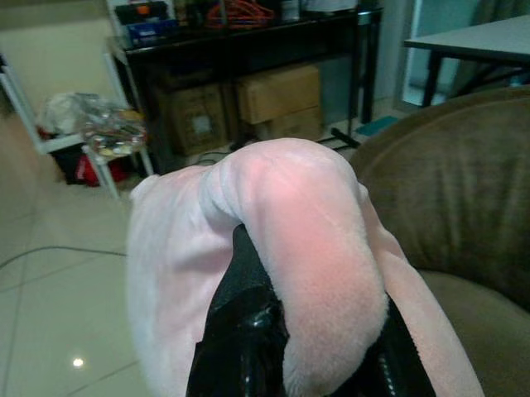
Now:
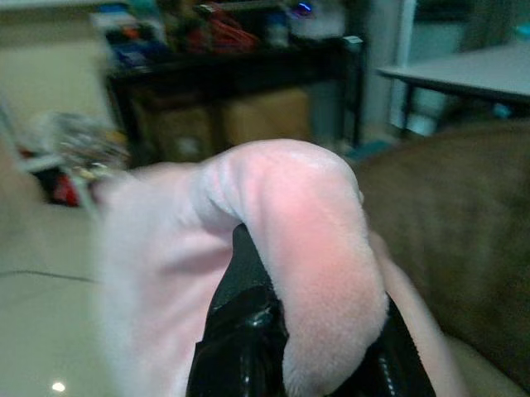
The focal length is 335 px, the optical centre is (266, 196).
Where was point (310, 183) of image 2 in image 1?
moved
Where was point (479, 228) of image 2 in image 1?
[512, 184]
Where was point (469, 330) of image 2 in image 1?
[499, 279]
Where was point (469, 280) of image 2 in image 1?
[501, 233]
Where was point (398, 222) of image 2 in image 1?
[434, 181]
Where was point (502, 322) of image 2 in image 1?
out of view
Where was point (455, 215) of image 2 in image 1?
[489, 173]
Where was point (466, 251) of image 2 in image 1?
[498, 206]
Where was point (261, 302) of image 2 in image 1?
on the gripper
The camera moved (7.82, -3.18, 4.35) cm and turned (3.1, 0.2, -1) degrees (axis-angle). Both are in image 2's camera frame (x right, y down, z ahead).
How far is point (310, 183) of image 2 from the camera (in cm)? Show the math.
In image 1: it moved, so can't triangulate
Depth: about 6.7 cm
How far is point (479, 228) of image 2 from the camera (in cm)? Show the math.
In image 1: (512, 184)
Lens distortion: small
Without the rotation = (512, 184) rotated by (-3.1, -0.2, 1) degrees = (510, 206)
Disparity in x = 510 - 479 = 31 px
Pixels from centre = 510 - 266 = 244 px
Depth = (focal length * move right - pixels from centre * move ahead) / disparity = (335 * 7.82 - 244 * 4.35) / 31 = (2619.7 - 1061.4) / 31 = 1558.3 / 31 = 50.3 cm
